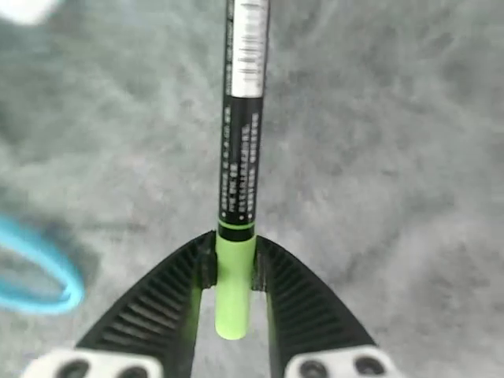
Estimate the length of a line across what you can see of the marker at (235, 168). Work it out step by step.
Physical size ≈ 1.1 cm
Endpoints: (220, 168), (258, 170)
Apparent size = √((258 - 220)² + (170 - 168)²) = 38 px
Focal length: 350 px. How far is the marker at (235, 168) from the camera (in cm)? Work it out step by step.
Depth = focal length · physical size / apparent size = 350 · 1.1 / 38 = 10.1 cm
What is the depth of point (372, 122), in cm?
12.6
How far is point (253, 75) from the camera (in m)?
0.09
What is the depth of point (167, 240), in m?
0.16
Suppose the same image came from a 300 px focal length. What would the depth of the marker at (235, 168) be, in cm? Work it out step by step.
Depth = focal length · physical size / apparent size = 300 · 1.1 / 38 = 8.7 cm
